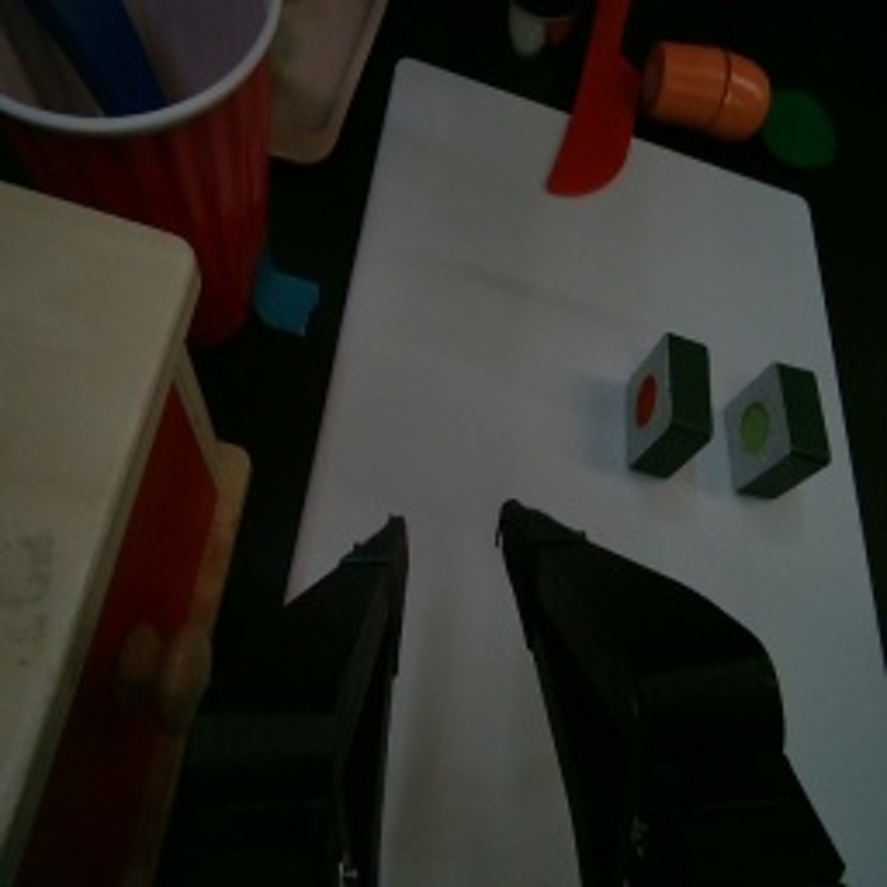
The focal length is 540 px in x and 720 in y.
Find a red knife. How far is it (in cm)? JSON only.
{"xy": [597, 105], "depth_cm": 31.4}
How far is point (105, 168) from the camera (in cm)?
14.2
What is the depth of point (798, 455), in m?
0.219
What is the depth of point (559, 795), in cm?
19.6
